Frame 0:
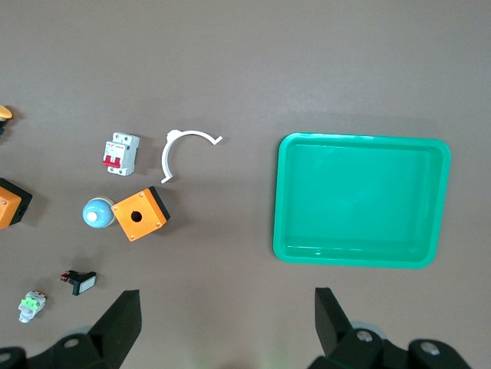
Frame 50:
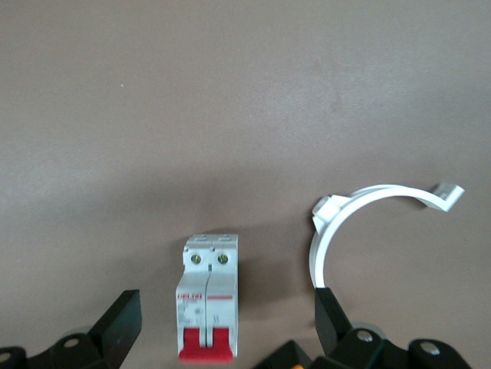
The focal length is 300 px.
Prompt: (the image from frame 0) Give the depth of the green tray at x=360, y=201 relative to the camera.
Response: Depth: 0.610 metres.

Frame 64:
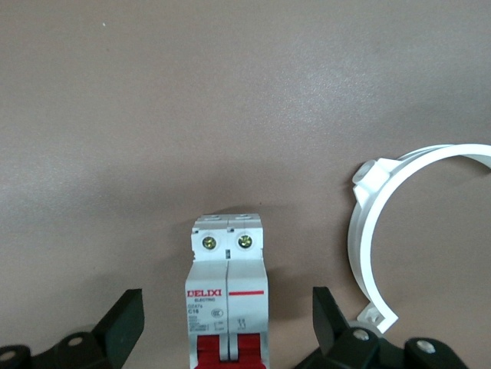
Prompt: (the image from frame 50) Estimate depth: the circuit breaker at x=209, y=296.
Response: Roughly 0.176 metres.

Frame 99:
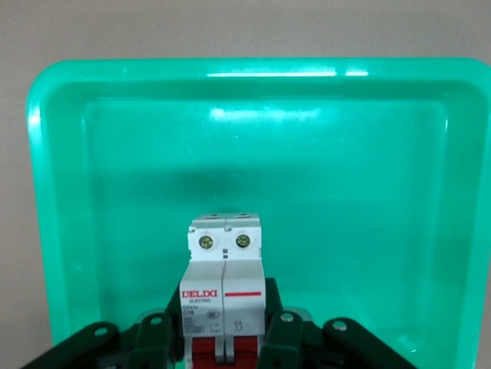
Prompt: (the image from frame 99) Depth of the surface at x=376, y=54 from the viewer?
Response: Roughly 0.218 metres from the viewpoint.

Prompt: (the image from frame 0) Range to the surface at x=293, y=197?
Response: Approximately 0.613 metres.

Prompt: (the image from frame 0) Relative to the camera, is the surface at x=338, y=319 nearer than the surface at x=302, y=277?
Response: yes

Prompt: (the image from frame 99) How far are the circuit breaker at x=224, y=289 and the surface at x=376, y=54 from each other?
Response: Around 0.199 metres.

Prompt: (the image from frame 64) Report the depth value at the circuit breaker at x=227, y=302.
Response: It's 0.127 metres away.

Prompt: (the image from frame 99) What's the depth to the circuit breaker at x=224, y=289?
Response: I'd say 0.124 metres.

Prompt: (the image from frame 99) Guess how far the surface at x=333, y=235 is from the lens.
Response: About 0.241 metres from the camera.

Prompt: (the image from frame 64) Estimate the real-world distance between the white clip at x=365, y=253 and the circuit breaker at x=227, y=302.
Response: Approximately 0.090 metres.

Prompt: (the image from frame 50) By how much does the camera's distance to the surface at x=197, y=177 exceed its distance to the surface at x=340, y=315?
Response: by 0.112 metres

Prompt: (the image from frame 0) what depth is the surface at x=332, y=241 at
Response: The depth is 0.625 metres.

